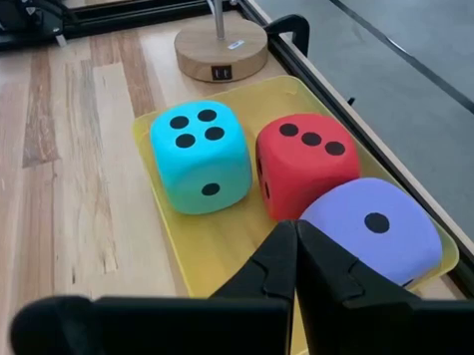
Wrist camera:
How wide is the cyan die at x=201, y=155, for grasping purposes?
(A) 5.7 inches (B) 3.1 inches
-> B
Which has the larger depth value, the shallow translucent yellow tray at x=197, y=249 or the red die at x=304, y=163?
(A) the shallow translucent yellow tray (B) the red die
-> A
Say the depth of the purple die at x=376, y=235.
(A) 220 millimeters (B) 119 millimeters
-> A
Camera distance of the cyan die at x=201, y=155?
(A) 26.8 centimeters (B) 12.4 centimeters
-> A
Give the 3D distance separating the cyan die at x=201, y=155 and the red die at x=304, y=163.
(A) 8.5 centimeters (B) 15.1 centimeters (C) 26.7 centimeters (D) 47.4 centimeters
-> A
